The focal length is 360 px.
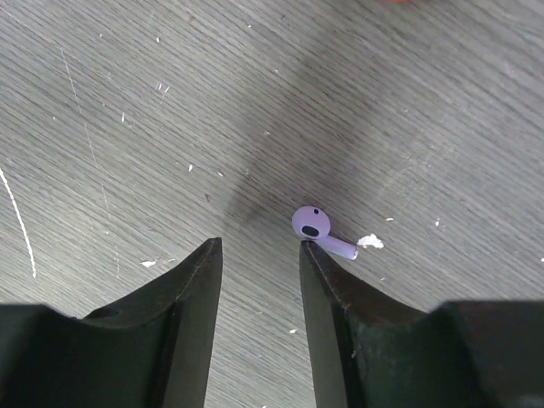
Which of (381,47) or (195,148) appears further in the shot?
(195,148)

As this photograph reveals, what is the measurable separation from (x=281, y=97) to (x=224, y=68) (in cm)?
2.4

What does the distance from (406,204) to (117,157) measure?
0.124 m

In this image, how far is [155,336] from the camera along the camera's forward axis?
6.0cm

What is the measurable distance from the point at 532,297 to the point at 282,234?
10.8 cm

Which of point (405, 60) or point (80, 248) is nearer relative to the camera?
point (405, 60)

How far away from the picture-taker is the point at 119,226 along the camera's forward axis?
17.0 centimetres

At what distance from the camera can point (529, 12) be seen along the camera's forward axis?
0.112m

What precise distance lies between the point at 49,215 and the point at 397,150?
164 millimetres

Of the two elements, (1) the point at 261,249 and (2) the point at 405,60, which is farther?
(1) the point at 261,249

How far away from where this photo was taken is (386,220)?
14.8 cm

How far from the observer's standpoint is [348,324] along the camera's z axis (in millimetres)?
66

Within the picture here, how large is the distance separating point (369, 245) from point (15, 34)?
16.8 centimetres

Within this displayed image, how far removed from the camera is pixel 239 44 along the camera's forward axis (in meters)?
0.129

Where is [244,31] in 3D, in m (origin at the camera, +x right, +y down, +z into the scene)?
(-0.010, -0.062, 0.127)

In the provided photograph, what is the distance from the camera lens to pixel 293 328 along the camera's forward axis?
17.9cm

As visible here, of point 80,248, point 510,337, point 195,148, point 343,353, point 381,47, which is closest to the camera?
point 510,337

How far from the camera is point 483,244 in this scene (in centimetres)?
14.5

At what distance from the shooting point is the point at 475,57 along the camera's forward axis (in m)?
0.120

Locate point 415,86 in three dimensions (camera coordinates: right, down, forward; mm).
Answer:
(50, -41, 126)

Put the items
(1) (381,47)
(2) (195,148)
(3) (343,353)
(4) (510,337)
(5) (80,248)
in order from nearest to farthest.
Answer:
(4) (510,337), (3) (343,353), (1) (381,47), (2) (195,148), (5) (80,248)

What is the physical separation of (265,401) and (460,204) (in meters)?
0.151

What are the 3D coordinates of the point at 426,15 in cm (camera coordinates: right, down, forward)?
(5.0, -6.2, 11.7)
